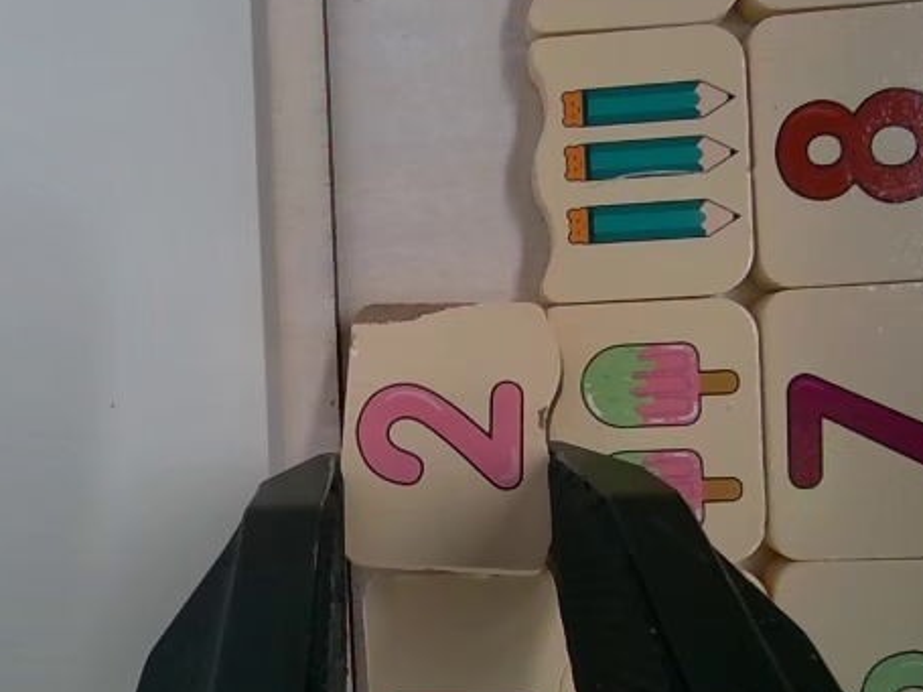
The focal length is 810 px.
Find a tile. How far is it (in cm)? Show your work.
Position in the image: (867, 189)
Edges: (861, 11), (873, 281)
Apparent size = √((873 - 861)² + (281 - 11)²) = 270 px
Actual size ≈ 3.5 cm
Distance from the camera = focal length × actual size / apparent size = 810 × 3.5 / 270 = 10.5 cm
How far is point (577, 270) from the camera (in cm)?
10.9
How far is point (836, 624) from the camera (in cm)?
10.7
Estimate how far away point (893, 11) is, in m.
0.10
